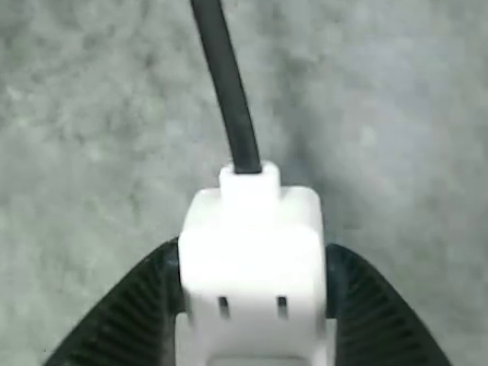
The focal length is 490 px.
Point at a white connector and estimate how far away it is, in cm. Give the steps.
Pixel: (252, 259)
Endpoints: (183, 290), (325, 285)
Size in the image = √((325 - 183)² + (290 - 285)²) = 142 px
Actual size ≈ 3.0 cm
Depth = focal length · actual size / size in the image = 490 · 3.0 / 142 = 10.4 cm
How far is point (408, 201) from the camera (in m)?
0.128
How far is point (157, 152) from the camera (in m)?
0.124
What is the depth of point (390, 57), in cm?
11.0
